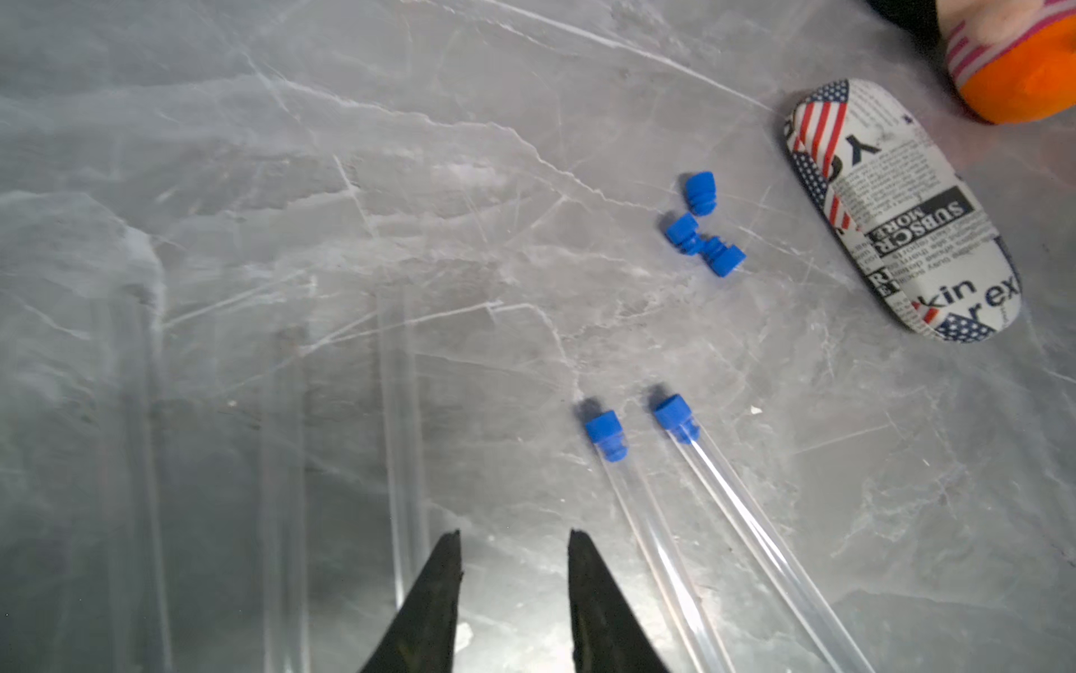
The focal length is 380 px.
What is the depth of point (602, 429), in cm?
17.5
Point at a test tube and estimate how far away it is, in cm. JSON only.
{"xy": [689, 436], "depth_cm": 18.0}
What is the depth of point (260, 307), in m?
0.181
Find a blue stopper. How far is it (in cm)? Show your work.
Pixel: (603, 428)
Edges: (598, 416), (619, 460)
Size in pixels = sqrt((619 - 598)^2 + (460 - 416)^2) = 49 px
True size ≈ 2.1 cm
Distance = focal length * true size / size in pixels = 380 * 2.1 / 49 = 16.3 cm
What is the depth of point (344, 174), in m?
0.204
